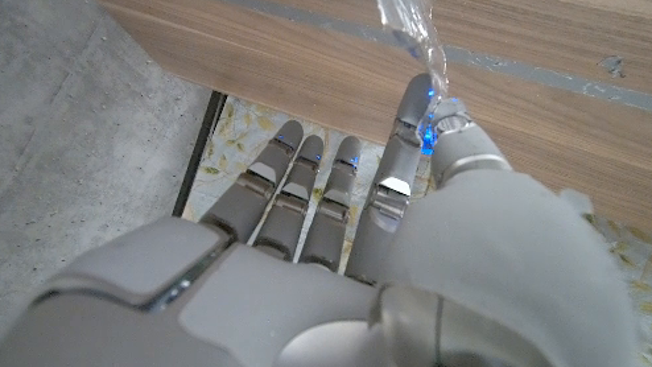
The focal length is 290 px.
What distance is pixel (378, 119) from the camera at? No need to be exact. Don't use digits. Eighteen inches.
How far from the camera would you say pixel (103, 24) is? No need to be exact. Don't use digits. Nineteen inches.
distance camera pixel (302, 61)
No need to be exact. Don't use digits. Sixteen inches.
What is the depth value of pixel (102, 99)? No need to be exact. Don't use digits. Twenty inches.
